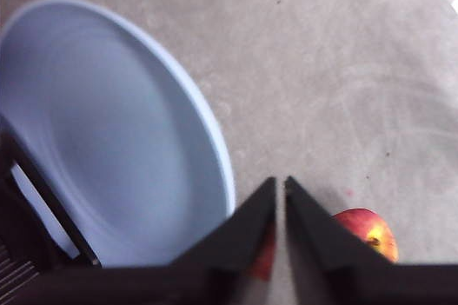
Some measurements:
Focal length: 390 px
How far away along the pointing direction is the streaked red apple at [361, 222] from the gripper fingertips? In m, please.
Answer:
0.21 metres.
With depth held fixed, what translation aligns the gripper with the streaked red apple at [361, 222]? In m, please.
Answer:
Right 0.08 metres, down 0.16 metres.
